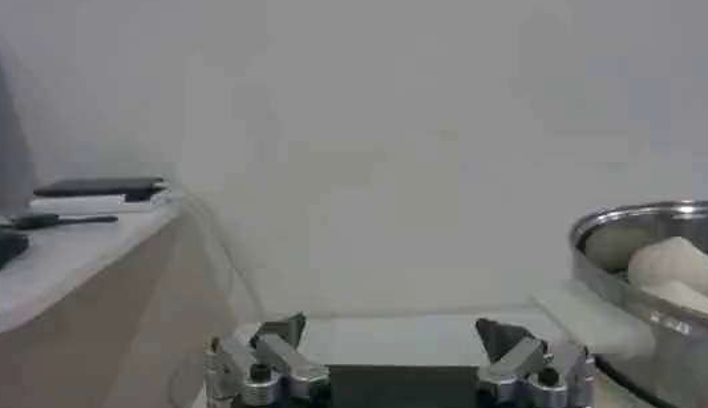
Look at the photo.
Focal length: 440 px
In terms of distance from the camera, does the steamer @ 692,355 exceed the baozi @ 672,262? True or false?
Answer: false
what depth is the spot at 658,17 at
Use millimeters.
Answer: 571 millimeters
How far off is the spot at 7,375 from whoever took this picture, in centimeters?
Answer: 78.7 centimeters
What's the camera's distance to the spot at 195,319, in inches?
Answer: 28.9 inches
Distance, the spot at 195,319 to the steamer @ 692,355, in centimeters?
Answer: 67.9 centimeters
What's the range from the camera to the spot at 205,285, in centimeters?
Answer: 71.6 centimeters
